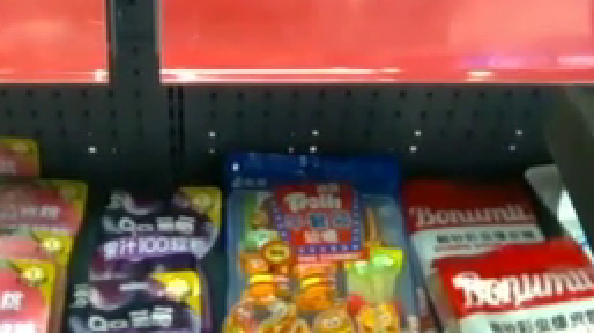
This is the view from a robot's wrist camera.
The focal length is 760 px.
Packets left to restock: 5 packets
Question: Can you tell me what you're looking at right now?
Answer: I see a store shelf with rows of colourful candy and snack packets in front of a dark perforated back panel, with a red strip above.

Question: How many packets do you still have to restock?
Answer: 5 packets

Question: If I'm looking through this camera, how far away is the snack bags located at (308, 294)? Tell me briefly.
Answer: 613 millimeters.

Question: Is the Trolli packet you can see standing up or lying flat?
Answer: It is standing upright, facing forward.

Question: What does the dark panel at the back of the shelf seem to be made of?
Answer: It looks like perforated metal painted a dark colour.

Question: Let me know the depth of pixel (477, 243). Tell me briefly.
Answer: About 673 millimeters from the camera.

